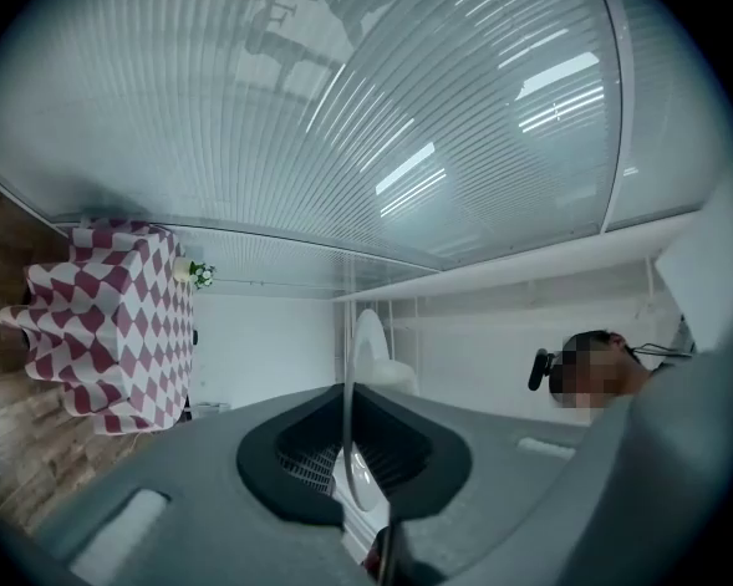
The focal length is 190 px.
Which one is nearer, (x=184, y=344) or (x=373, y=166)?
(x=373, y=166)

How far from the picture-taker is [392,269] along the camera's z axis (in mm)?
1446

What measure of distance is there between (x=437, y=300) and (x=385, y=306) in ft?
3.45

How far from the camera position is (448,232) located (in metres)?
0.82

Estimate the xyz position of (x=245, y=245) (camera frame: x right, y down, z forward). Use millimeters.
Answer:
(-613, -248, 832)

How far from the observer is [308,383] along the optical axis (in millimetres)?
3114

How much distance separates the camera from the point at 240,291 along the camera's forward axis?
2.15 m

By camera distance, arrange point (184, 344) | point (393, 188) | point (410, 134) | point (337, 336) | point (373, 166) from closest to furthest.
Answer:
point (410, 134) → point (373, 166) → point (393, 188) → point (184, 344) → point (337, 336)

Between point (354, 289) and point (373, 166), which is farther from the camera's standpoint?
point (354, 289)

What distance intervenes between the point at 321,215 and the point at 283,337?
2805 millimetres

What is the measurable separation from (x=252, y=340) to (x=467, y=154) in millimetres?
3245

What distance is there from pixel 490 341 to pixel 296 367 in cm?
301.6

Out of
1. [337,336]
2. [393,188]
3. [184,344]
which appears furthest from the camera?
[337,336]

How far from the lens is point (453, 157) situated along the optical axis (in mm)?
398

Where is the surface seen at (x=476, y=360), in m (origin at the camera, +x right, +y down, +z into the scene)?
(1.423, 0.854, 2.173)

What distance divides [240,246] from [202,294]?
2.28 meters

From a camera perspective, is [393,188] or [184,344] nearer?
[393,188]

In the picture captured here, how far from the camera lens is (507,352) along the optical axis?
6.173ft

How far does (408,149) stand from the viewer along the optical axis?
0.39 m

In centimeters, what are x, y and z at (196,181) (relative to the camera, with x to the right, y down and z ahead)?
(-48.6, -33.4, 37.0)

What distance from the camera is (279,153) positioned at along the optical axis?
0.36 metres

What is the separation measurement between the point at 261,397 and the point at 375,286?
2609mm

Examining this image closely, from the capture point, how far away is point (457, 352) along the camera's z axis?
2.39 meters
